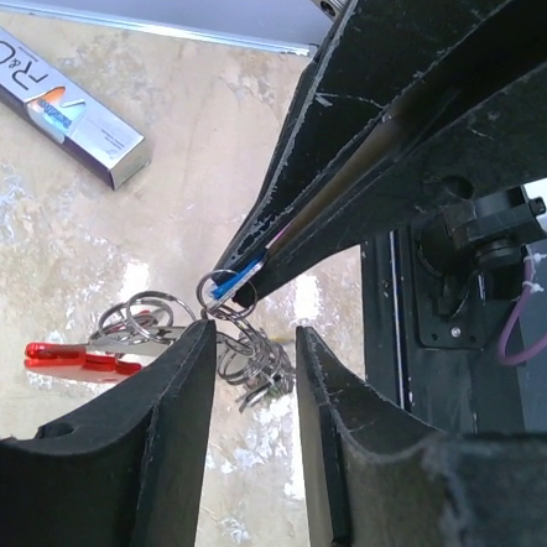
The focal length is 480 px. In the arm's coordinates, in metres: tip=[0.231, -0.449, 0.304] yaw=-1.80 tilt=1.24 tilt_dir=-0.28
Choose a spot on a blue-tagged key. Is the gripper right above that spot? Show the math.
Blue-tagged key: pixel (238, 280)
Going straight down, the gripper lands at: (218, 410)
Gap right in the image ~ -0.007 m (measured parallel to the ground, though from here the point appears right of the landing spot)
Gap up in the image ~ 0.013 m
Image right, in the arm's axes = (cos(yaw), sin(yaw)) = (cos(-1.80), sin(-1.80)) = (-0.227, -0.974)
Image up, in the arm's axes = (-sin(yaw), cos(yaw)) = (0.974, -0.227)
Move = gap right * image right + gap up * image up = -0.007 * (-0.227, -0.974) + 0.013 * (0.974, -0.227) = (0.014, 0.004) m
Target = tip + move = (0.231, -0.449) + (0.014, 0.004) = (0.245, -0.445) m
Length of the move = sqrt(0.014**2 + 0.004**2) = 0.015 m
Lined up (within 0.02 m)? 0.015 < 0.02, so yes
